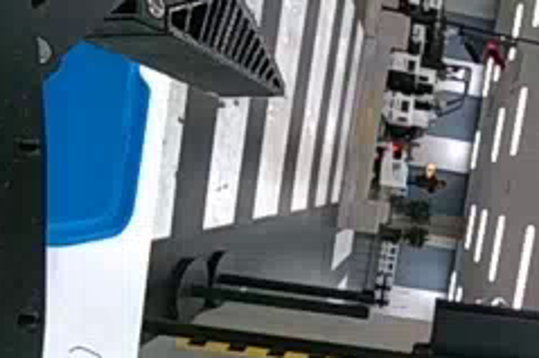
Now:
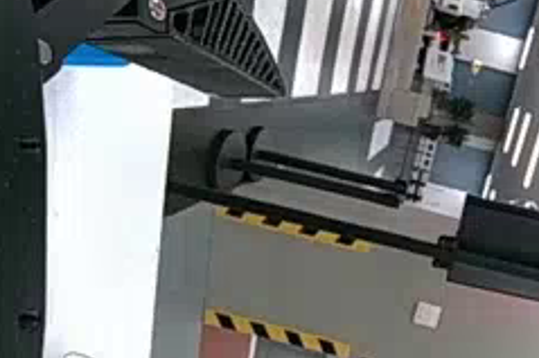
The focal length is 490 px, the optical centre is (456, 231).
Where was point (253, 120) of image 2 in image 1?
[215, 245]
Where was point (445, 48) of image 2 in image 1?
[398, 156]
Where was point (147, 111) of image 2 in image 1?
[124, 265]
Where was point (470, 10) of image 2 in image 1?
[418, 120]
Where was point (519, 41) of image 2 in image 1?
[468, 144]
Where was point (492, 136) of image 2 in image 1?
[452, 234]
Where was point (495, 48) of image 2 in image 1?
[445, 152]
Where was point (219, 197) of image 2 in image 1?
[179, 328]
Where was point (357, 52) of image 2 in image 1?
[315, 170]
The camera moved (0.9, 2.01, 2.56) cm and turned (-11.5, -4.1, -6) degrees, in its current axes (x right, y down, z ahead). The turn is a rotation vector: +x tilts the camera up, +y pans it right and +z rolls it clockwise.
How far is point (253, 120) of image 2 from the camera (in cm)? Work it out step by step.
Same point in image 1: (215, 245)
Lens distortion: small
Without the rotation = (215, 245) rotated by (11.5, 4.1, 6) degrees = (258, 124)
Disparity in x = 258 − 253 = 5 px, too small to triangulate
Depth ≈ 257.2 cm
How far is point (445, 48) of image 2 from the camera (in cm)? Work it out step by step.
Same point in image 1: (398, 156)
Lens distortion: small
Without the rotation = (398, 156) rotated by (11.5, 4.1, 6) degrees = (445, 47)
Disparity in y = 47 − 48 = -1 px, too small to triangulate
Depth ≈ 841.0 cm
